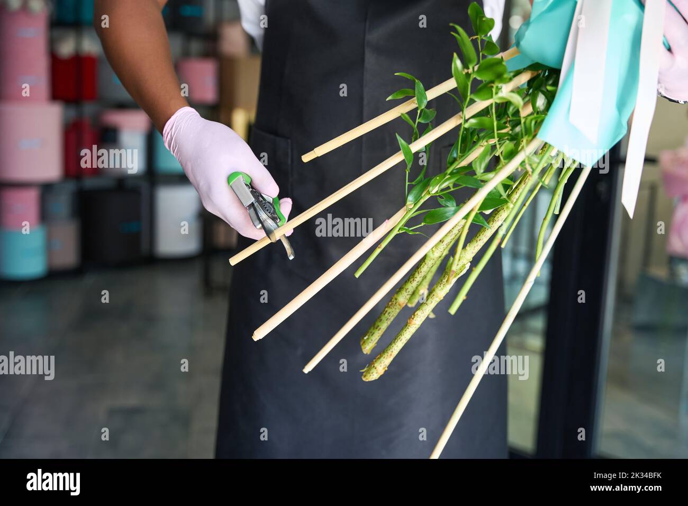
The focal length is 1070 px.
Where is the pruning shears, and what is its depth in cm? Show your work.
Position in the image: (260, 208)
Edges: (233, 172), (293, 258)
Size in the image = sqrt((293 - 233)^2 + (258 - 172)^2) = 105 px
Physical size ≈ 11.8 cm
Depth = focal length * physical size / size in the image = 1070 * 11.8 / 105 = 120.2 cm
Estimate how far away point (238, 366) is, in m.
1.617
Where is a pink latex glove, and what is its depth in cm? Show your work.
Position in the image: (216, 165)
Edges: (173, 114), (288, 234)
Size in the image = sqrt((288 - 173)^2 + (234 - 114)^2) = 166 px
Physical size ≈ 20.6 cm
Depth = focal length * physical size / size in the image = 1070 * 20.6 / 166 = 132.8 cm
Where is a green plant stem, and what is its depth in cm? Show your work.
Position in the image: (434, 297)
Edges: (365, 380), (504, 206)
Size in the image = sqrt((504 - 365)^2 + (380 - 206)^2) = 223 px
Physical size ≈ 25.3 cm
Depth = focal length * physical size / size in the image = 1070 * 25.3 / 223 = 121.4 cm
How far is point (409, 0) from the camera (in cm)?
151.4
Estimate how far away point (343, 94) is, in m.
1.521
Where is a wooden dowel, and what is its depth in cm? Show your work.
Position in the image: (378, 169)
Edges: (229, 262), (536, 72)
Size in the image = sqrt((536 - 229)^2 + (262 - 72)^2) = 361 px
Physical size ≈ 39.2 cm
Depth = focal length * physical size / size in the image = 1070 * 39.2 / 361 = 116.2 cm
